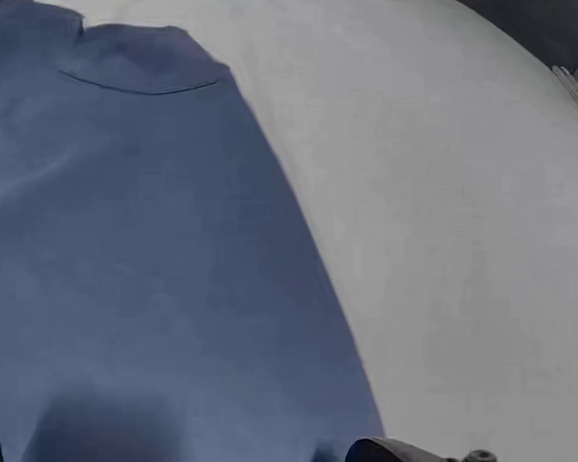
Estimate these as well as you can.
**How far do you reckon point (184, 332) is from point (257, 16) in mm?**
321

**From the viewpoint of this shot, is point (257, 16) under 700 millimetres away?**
yes

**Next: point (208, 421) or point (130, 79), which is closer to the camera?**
point (208, 421)

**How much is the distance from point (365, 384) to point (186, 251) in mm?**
95

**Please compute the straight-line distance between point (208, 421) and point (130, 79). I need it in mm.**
197

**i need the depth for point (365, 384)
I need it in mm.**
142

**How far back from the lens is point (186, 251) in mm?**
135

